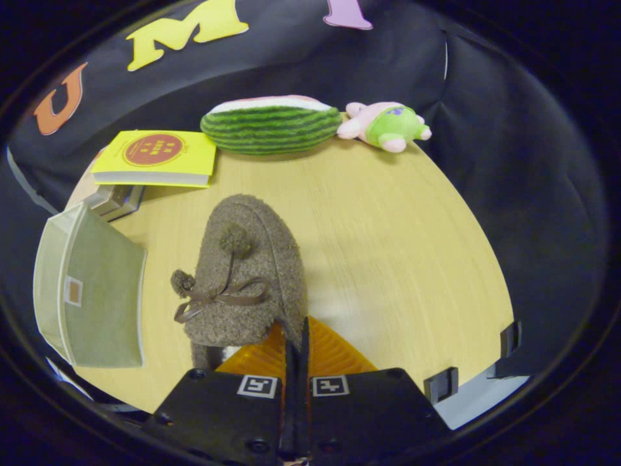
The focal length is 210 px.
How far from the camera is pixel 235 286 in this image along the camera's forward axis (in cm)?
12.1

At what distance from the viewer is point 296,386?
65mm

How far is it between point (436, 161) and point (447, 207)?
62.1 centimetres

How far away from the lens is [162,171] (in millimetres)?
301

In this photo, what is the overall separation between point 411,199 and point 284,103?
318 millimetres

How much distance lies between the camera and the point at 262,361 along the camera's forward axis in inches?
3.27

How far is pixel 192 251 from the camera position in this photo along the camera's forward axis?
30.3 cm

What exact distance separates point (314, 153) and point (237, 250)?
0.368 meters

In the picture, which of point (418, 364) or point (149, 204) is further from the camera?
point (149, 204)

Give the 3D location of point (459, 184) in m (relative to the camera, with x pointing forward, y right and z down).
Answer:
(0.680, 0.629, -0.234)

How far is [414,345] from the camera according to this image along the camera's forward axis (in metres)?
0.229

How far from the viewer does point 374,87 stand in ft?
1.694

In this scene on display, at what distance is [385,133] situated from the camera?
1.136ft

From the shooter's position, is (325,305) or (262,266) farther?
(325,305)

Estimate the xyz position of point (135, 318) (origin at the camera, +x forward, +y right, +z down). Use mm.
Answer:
(224, -291, 165)

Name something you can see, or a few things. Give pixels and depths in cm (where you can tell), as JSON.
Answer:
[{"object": "small plush animal", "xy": [387, 127], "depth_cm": 33.5}, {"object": "storage box", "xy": [90, 291]}, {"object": "fuzzy brown slipper", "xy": [246, 277], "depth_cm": 12.6}, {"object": "watermelon toy", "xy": [270, 127], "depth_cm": 33.0}, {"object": "yellow book", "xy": [154, 156], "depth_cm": 30.6}, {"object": "wooden table", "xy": [395, 246], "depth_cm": 31.4}]

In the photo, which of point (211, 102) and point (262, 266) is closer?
point (262, 266)

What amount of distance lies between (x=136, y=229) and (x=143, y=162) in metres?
0.163
